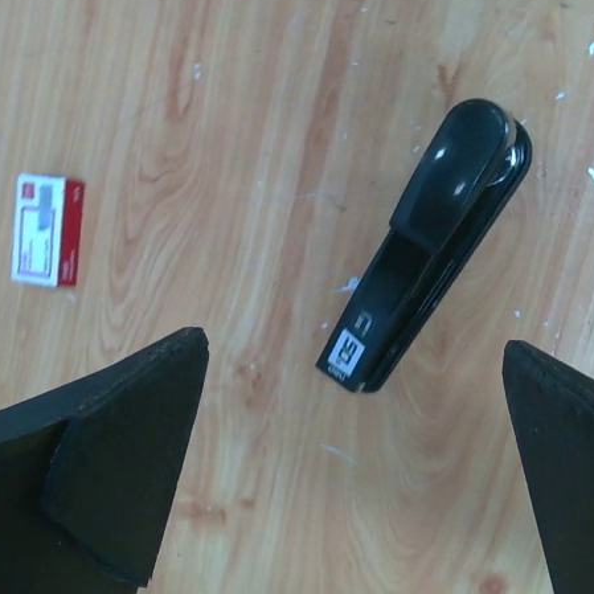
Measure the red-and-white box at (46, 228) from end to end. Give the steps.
Physical size ~ 6.8 cm
Opposite edges: (42, 284), (51, 176)
Size in the image = sqrt((51 - 42)**2 + (284 - 176)**2) = 108 px
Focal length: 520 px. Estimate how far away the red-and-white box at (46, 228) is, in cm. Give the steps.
Depth = focal length * physical size / size in the image = 520 * 6.8 / 108 = 32.7 cm
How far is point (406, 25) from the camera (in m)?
0.27
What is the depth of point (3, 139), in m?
0.35
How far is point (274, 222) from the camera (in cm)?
29.5
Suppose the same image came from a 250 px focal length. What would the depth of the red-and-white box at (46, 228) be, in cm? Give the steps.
Depth = focal length * physical size / size in the image = 250 * 6.8 / 108 = 15.7 cm
